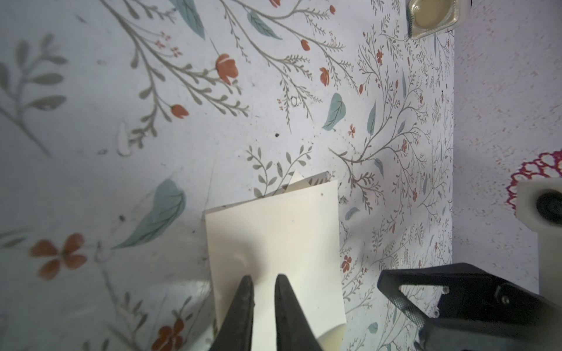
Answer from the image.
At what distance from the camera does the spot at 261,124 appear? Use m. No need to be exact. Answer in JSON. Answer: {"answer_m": 0.11}
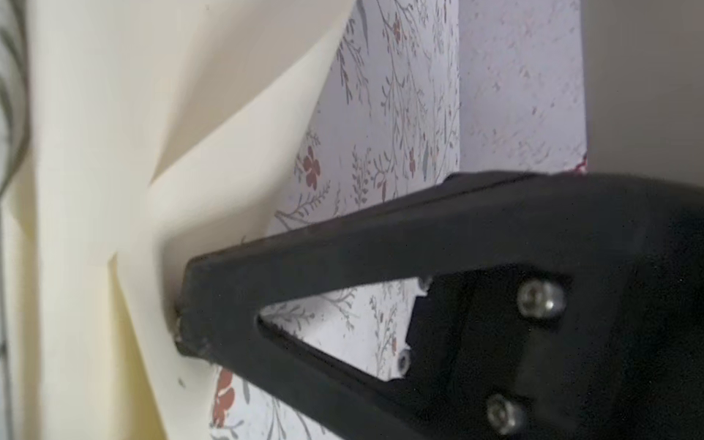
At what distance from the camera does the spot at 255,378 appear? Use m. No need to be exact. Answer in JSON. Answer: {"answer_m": 0.09}
